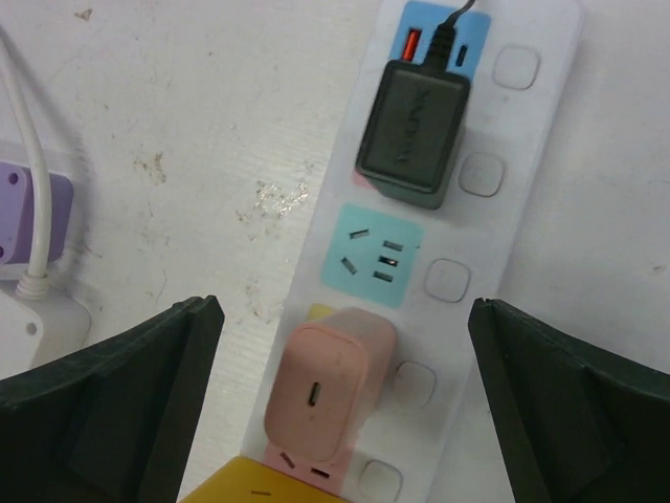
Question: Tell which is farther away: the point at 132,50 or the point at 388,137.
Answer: From the camera's viewpoint, the farther of the point at 132,50 and the point at 388,137 is the point at 132,50.

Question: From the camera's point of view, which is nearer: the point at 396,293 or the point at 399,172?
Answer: Comparing how far the point at 396,293 and the point at 399,172 are from the camera, the nearer is the point at 399,172.

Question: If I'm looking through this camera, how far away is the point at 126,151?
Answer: The point at 126,151 lies at roughly 0.243 meters from the camera.

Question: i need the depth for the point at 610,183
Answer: In this image, the depth of the point at 610,183 is roughly 0.185 meters.

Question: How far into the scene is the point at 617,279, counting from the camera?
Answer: The depth of the point at 617,279 is 0.184 meters.

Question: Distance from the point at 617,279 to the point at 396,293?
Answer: The direct distance between the point at 396,293 and the point at 617,279 works out to 0.094 meters.

